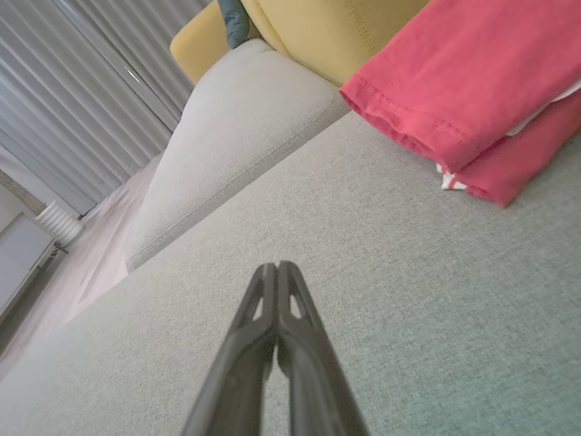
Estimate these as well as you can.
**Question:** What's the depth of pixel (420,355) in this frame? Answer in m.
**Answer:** Close to 0.162 m.

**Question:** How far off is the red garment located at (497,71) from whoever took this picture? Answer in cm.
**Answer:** About 20.2 cm.

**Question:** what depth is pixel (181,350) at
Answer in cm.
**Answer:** The camera is 26.0 cm from pixel (181,350).

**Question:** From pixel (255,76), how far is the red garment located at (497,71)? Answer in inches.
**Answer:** ~38.8 in

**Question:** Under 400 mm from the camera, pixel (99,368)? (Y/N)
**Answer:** Y

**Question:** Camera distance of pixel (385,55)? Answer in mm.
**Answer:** Estimated at 273 mm.

